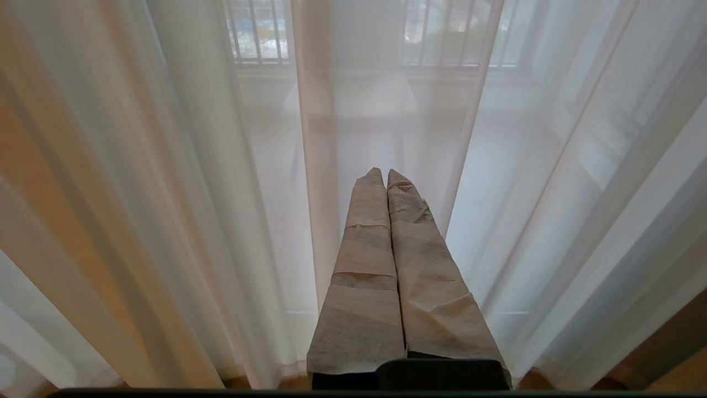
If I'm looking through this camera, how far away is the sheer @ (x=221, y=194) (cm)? 64.2cm
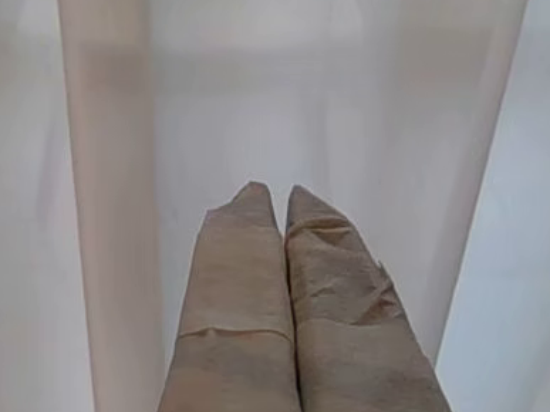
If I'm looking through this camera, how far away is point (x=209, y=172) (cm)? 63.1cm
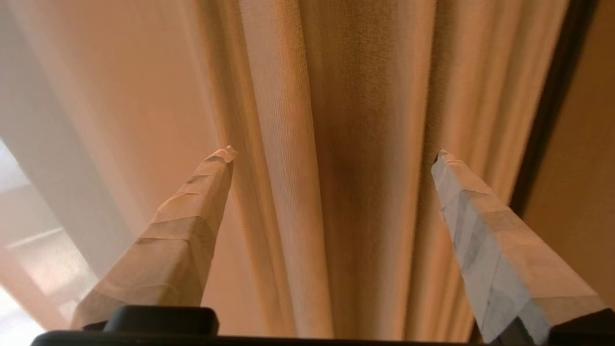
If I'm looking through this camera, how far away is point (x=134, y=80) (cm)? 34.7cm
